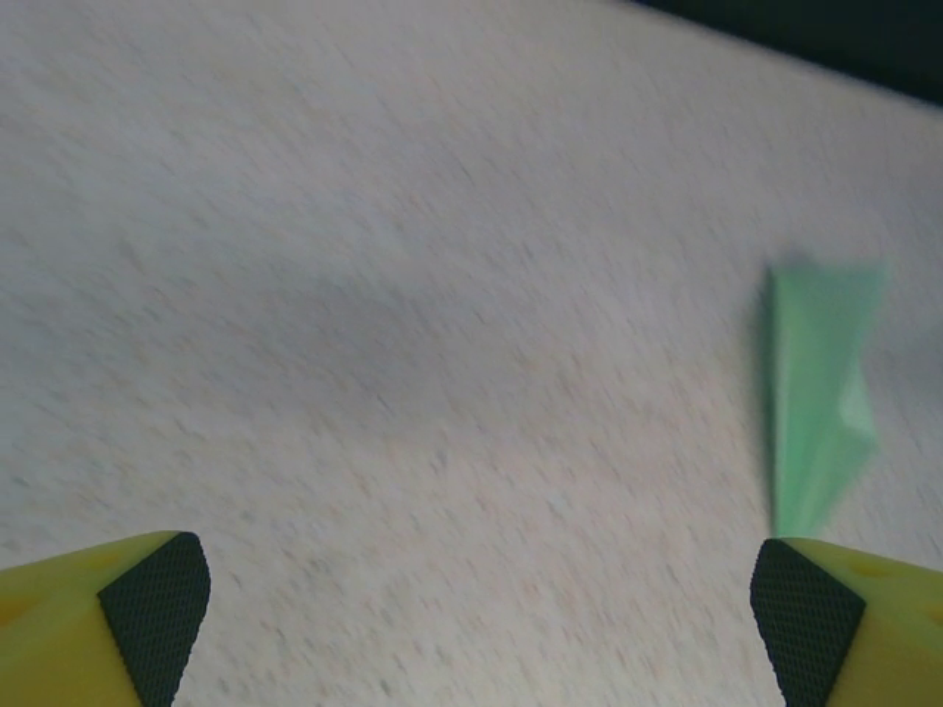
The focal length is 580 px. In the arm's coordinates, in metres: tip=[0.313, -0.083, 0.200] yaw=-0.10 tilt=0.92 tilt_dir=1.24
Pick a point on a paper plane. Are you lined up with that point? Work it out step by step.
Paper plane: at (815, 398)
Spot straight below the gripper: (360, 586)
Offset right in the picture ≈ 0.283 m
Offset up in the picture ≈ 0.118 m
Picture right, in the arm's axes = (cos(yaw), sin(yaw)) = (cos(-0.10), sin(-0.10)) = (0.995, -0.100)
Picture up, in the arm's axes = (-sin(yaw), cos(yaw)) = (0.100, 0.995)
Move = offset right × picture right + offset up × picture up = 0.283 × (0.995, -0.100) + 0.118 × (0.100, 0.995) = (0.293, 0.089) m
Target = tip + move = (0.313, -0.083) + (0.293, 0.089) = (0.606, 0.006) m
Distance to move = √(0.293² + 0.089²) = 0.306 m
Lined up (within 0.02 m)? 0.306 ≥ 0.02, so no
